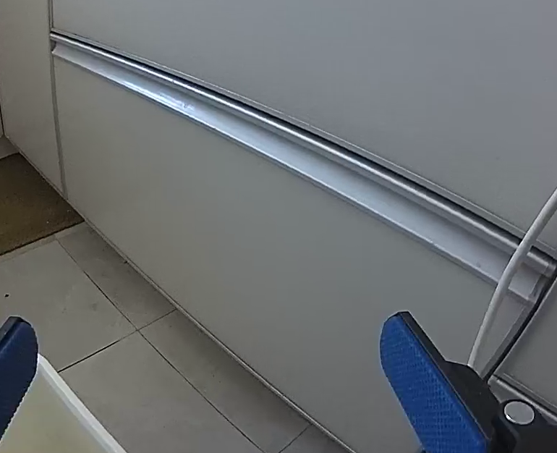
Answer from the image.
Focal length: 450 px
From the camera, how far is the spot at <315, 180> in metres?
Around 0.368m

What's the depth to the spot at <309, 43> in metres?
Around 0.324m

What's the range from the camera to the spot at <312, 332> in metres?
Around 0.444m

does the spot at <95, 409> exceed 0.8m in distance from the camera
No

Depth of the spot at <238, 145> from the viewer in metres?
Around 0.416m

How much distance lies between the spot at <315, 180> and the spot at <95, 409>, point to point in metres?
Around 0.443m

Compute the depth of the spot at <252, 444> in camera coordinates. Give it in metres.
Around 0.552m

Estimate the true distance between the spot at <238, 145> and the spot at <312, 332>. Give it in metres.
Around 0.199m

